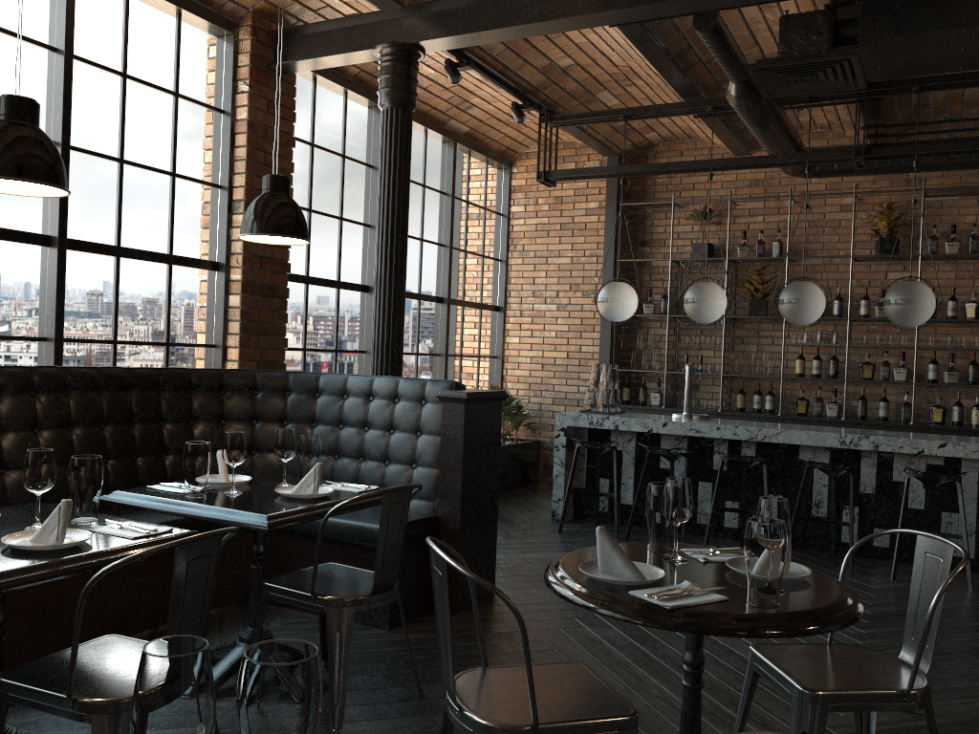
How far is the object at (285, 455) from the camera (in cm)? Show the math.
Opposite edges: (288, 425), (282, 486)
True size ≈ 26.1 cm
Size in the image = √((288 − 282)² + (486 − 425)²) = 61 px
Focal length ≈ 850 px
Distance = focal length × true size ÷ size in the image = 850 × 26.1 ÷ 61 = 363.7 cm
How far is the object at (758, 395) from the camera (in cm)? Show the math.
Opposite edges: (759, 382), (757, 413)
True size ≈ 30.0 cm
Size in the image = √((759 − 757)² + (413 − 382)²) = 31 px
Distance = focal length × true size ÷ size in the image = 850 × 30.0 ÷ 31 = 822.6 cm
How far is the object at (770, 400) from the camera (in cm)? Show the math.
Opposite edges: (770, 383), (770, 414)
True size ≈ 29.9 cm
Size in the image = 414 − 383 = 31 px
Distance = focal length × true size ÷ size in the image = 850 × 29.9 ÷ 31 = 819.8 cm
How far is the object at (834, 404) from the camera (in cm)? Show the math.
Opposite edges: (833, 388), (835, 418)
True size ≈ 28.6 cm
Size in the image = √((835 − 833)² + (418 − 388)²) = 30 px
Distance = focal length × true size ÷ size in the image = 850 × 28.6 ÷ 30 = 810.3 cm
